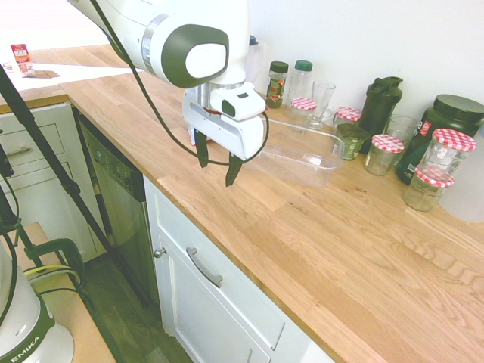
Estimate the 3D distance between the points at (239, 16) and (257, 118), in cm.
15.7
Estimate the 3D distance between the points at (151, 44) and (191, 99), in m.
0.19
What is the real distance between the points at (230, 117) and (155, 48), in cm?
16.0
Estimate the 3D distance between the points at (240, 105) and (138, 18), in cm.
19.1
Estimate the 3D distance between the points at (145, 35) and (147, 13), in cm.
3.9
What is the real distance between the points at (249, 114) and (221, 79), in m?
0.07
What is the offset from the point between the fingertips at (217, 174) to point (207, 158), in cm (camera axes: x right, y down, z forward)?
-2.3, -3.6, 1.3
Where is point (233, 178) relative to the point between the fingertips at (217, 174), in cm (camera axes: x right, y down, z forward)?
3.6, 1.0, -3.7
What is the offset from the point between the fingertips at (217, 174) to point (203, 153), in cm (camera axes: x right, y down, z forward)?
-2.9, -4.5, -0.3
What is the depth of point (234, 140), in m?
0.53
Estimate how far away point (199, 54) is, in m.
0.40
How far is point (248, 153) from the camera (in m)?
0.52
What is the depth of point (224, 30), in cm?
42.0
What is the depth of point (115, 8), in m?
0.41
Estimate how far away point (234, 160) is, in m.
0.57
